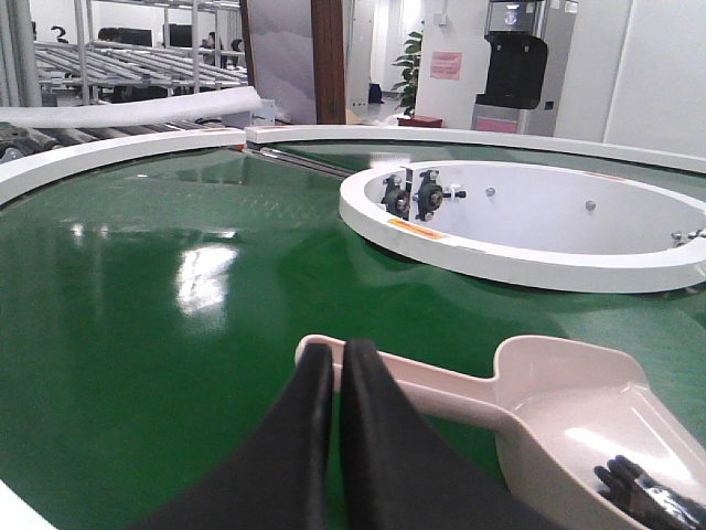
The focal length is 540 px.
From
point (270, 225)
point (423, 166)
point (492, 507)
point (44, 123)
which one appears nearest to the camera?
point (492, 507)

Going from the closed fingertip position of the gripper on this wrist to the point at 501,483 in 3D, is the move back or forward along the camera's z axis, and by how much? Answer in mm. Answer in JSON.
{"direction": "forward", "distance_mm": 209}

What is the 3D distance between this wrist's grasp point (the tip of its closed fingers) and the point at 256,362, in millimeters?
342

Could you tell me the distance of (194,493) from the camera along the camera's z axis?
0.238 ft

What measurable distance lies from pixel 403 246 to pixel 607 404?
0.318 meters

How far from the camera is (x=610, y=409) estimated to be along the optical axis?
0.412 metres

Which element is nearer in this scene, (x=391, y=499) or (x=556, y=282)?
(x=391, y=499)

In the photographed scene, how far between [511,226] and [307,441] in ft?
3.752

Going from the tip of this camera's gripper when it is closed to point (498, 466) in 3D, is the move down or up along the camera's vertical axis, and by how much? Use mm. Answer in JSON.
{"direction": "down", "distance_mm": 110}

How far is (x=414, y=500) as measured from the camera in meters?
0.066

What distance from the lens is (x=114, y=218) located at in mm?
778

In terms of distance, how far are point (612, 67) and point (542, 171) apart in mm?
2919

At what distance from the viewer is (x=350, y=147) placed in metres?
1.521

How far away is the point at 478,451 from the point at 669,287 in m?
0.407

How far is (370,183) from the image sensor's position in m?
0.944

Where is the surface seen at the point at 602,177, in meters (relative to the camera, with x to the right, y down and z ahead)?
(0.529, -0.125, 1.097)

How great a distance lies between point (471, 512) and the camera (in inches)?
2.49

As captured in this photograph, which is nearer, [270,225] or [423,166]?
[270,225]

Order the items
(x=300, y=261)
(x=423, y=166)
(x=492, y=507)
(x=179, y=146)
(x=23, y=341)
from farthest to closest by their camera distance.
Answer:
(x=179, y=146)
(x=423, y=166)
(x=300, y=261)
(x=23, y=341)
(x=492, y=507)

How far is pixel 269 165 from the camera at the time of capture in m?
1.197

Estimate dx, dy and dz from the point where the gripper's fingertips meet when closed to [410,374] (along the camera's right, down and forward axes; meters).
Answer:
(0.041, 0.046, 0.187)

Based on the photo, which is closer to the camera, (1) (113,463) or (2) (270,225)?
(1) (113,463)

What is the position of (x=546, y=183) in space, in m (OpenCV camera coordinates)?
(0.435, -0.117, 1.143)

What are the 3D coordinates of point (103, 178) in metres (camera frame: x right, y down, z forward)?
(-0.424, -0.112, 0.997)

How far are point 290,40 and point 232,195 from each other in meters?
1.303

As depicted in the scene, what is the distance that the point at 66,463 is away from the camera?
334 mm

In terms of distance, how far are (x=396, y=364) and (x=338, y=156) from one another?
111.7cm
